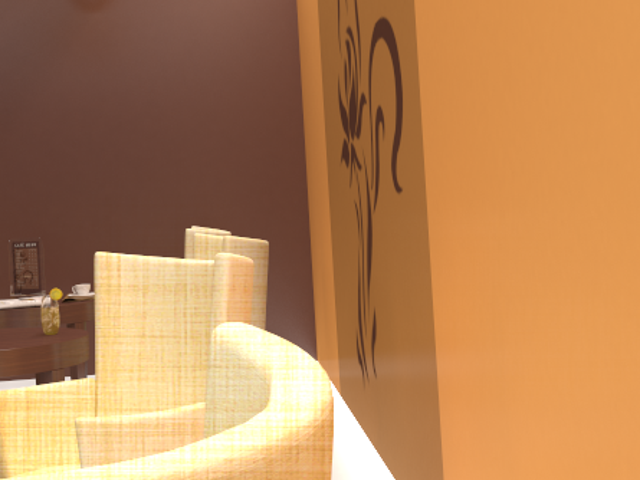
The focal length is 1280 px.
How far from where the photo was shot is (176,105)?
319 inches

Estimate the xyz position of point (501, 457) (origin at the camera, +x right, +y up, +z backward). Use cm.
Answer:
(39, -47, -284)

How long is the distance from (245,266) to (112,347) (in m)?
0.65

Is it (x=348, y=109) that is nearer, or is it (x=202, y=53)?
(x=348, y=109)

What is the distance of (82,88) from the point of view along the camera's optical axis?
8.03 m

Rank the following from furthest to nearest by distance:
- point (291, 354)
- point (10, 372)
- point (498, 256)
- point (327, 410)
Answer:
point (10, 372), point (498, 256), point (291, 354), point (327, 410)

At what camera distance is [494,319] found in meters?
2.82

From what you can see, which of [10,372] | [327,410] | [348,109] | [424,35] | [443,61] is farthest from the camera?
[348,109]

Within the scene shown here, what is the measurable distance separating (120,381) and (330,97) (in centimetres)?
308

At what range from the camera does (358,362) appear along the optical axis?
571 cm

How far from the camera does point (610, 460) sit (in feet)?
6.68

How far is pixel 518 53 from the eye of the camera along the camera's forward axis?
95.8 inches

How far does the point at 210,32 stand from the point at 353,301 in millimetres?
2956

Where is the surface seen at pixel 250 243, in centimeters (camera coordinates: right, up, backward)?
(-25, -1, -465)

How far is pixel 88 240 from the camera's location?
806 centimetres

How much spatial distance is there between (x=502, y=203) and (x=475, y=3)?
1.51 ft

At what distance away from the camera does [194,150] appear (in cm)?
813

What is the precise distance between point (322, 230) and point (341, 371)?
96 centimetres

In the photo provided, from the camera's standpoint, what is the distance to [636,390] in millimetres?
1884

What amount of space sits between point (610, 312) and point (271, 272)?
6.26 m

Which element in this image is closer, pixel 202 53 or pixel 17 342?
pixel 17 342

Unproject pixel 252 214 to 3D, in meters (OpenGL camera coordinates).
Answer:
(-0.43, 0.16, -8.17)

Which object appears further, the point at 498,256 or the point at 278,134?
the point at 278,134
